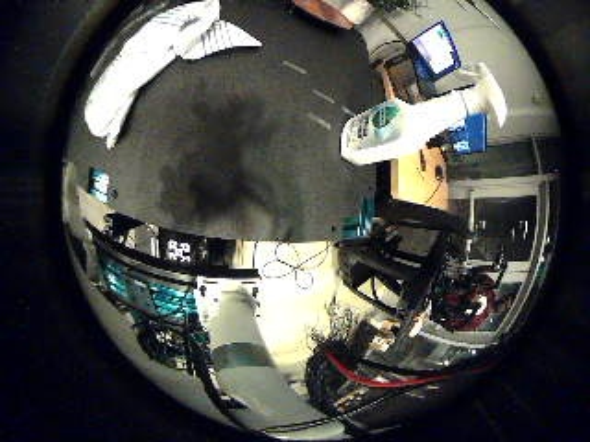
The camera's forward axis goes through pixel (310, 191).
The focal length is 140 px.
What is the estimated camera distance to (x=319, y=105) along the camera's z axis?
24.4cm

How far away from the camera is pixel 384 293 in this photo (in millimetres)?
1581

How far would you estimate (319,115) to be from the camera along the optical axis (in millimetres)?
243

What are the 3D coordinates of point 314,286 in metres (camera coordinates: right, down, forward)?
(0.008, 0.974, 1.176)

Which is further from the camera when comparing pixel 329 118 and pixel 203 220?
pixel 329 118

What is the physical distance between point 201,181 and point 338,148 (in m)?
0.232

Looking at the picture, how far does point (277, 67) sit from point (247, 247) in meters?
1.066

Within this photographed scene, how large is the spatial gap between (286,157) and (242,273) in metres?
0.258

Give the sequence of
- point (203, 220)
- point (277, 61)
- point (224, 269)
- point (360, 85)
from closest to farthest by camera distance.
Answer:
1. point (203, 220)
2. point (277, 61)
3. point (224, 269)
4. point (360, 85)

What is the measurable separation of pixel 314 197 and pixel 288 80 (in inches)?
8.63

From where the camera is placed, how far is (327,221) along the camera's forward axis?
238 mm

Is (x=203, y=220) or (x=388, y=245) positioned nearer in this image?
(x=203, y=220)

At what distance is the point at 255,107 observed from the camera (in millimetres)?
182

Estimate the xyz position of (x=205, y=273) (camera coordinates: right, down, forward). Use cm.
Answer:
(-21.1, 16.9, 19.7)

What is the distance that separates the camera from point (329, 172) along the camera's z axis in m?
0.246

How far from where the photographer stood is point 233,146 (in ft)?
0.543

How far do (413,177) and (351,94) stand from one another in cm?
39.5

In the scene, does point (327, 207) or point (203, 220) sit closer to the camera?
point (203, 220)

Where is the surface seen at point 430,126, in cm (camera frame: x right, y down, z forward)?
(14.5, -7.5, 13.0)

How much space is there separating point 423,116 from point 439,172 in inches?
37.60

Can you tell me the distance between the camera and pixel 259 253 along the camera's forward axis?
93.8 centimetres

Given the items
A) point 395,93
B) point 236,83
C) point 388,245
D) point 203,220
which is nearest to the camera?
point 203,220

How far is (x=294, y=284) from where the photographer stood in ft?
3.532
